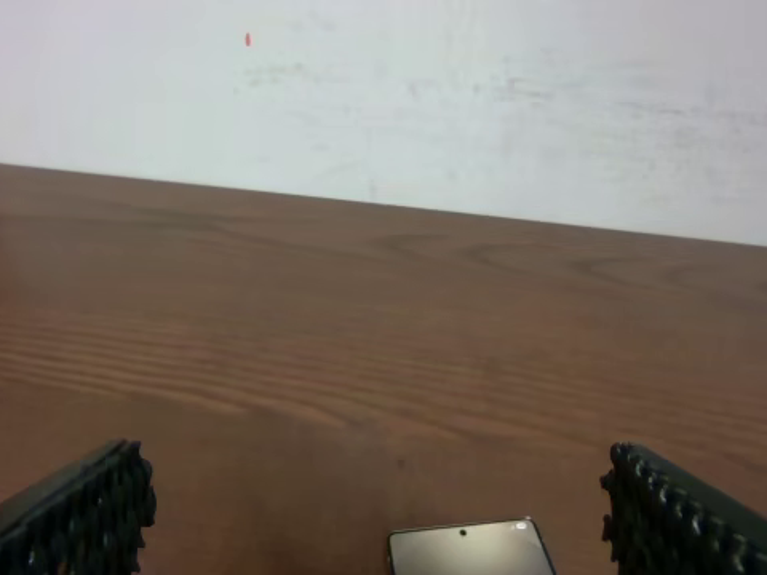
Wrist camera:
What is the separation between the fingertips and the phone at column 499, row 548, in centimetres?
roughly 18.6 cm
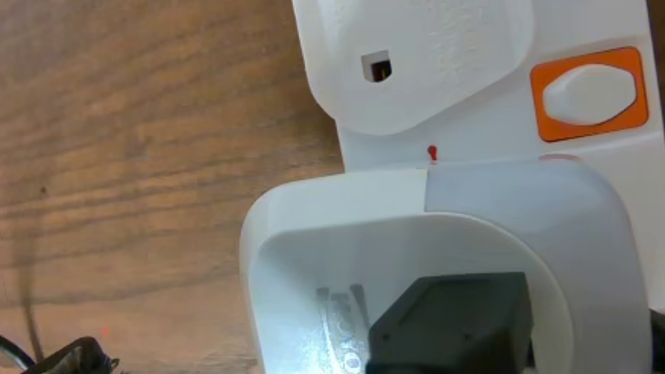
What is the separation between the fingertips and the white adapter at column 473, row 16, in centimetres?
roughly 7.2 cm
